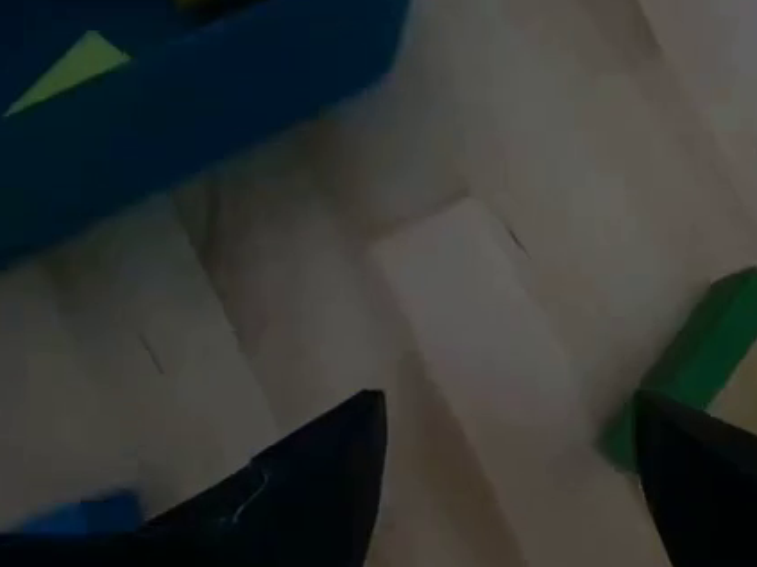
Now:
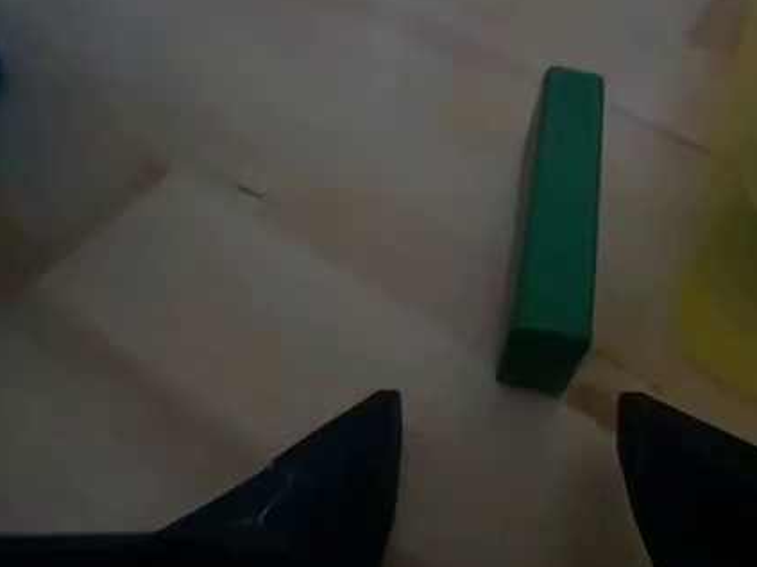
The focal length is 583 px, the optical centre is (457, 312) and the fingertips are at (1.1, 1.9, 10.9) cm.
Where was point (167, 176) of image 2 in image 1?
[467, 198]
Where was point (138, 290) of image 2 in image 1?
[425, 282]
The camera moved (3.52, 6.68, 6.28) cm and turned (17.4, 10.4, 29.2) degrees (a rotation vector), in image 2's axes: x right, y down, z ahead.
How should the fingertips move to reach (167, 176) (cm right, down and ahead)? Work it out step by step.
In image 1: (467, 198)
Lens distortion: small
Without the rotation = (467, 198) rotated by (-17.4, -10.4, -29.2) degrees = (352, 406)
Shift in y = 406 - 176 = 230 px
Pixels from centre = 406 - 312 = 94 px
Depth = (focal length × move down - pixels from centre × move ahead) / shift = (583 × 6.68 - 94 × 6.28) / 230 = (3894.44 - 590.32) / 230 = 3304.12 / 230 = 14.4 cm
Right of the camera = (x - centre x) × depth / focal length = (167 - 457) × 14.4 / 583 = -7.2 cm
Down from the camera = (y - centre y) × depth / focal length = (176 - 312) × 14.4 / 583 = -3.4 cm
Offset = (right, down, depth) - fingertips = (-7.2, -3.4, 14.4) - (1.1, 1.9, 10.9) = (-8.3, -5.3, 3.5) cm
Between the fingers? no
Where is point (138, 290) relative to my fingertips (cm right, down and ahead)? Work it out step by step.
In image 1: (425, 282)
Lens distortion: small
Without the rotation = (425, 282) rotated by (-17.4, -10.4, -29.2) degrees = (352, 506)
Shift in y = 506 - 290 = 216 px
Pixels from centre = 506 - 312 = 194 px
Depth = (focal length × move down - pixels from centre × move ahead) / shift = (583 × 6.68 - 194 × 6.28) / 216 = (3894.44 - 1218.32) / 216 = 2676.12 / 216 = 12.4 cm
Right of the camera = (x - centre x) × depth / focal length = (138 - 457) × 12.4 / 583 = -6.8 cm
Down from the camera = (y - centre y) × depth / focal length = (290 - 312) × 12.4 / 583 = -0.5 cm
Offset = (right, down, depth) - fingertips = (-6.8, -0.5, 12.4) - (1.1, 1.9, 10.9) = (-7.9, -2.4, 1.5) cm
Between the fingers? no
